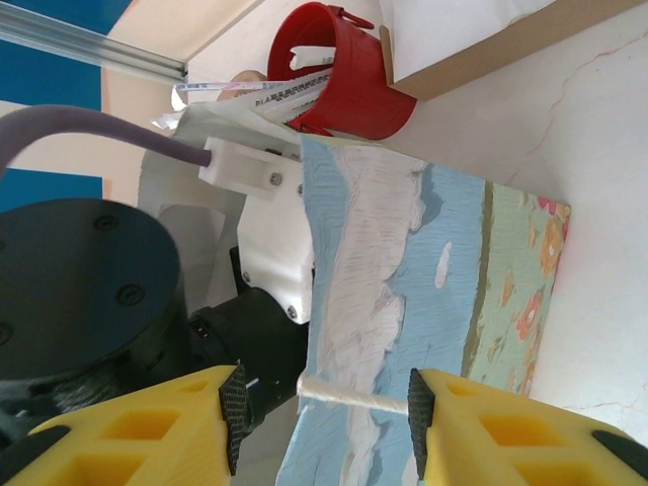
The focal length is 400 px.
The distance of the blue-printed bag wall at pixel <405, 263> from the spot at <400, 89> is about 0.247m.
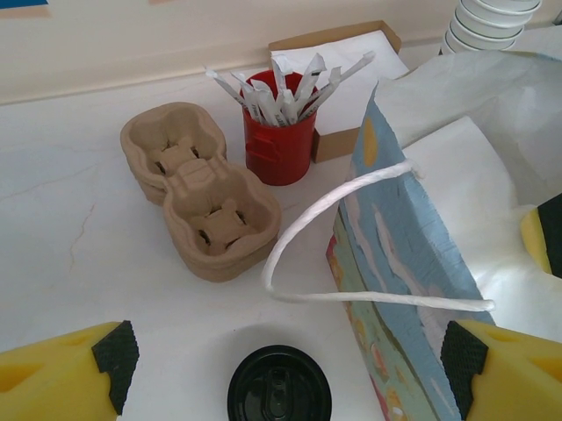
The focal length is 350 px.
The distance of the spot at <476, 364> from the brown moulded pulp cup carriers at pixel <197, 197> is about 0.321m.
